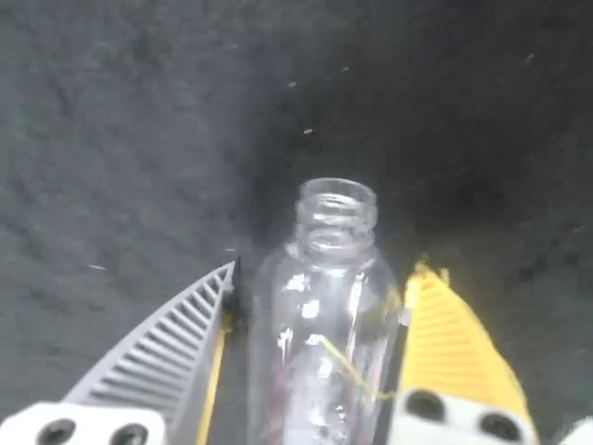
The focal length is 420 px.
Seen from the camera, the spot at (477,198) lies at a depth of 0.127m.
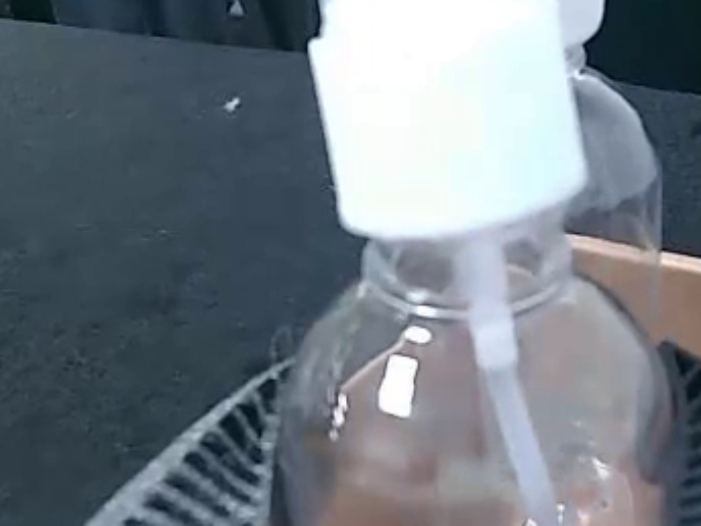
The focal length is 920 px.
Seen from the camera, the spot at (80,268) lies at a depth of 0.298m.
